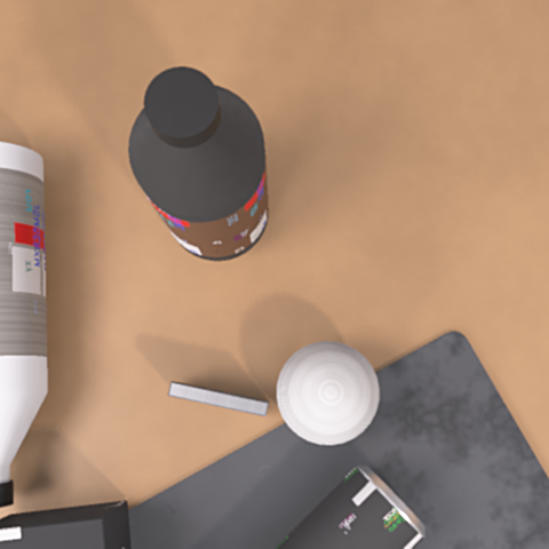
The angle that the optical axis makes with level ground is 81°.
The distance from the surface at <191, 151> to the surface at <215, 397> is 0.16 m.
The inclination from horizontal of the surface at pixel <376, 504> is 19°.
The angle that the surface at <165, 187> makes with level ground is 62°.
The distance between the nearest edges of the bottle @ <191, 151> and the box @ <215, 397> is 0.08 m.
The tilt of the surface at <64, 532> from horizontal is 0°.
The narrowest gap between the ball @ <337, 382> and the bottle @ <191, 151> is 0.07 m.
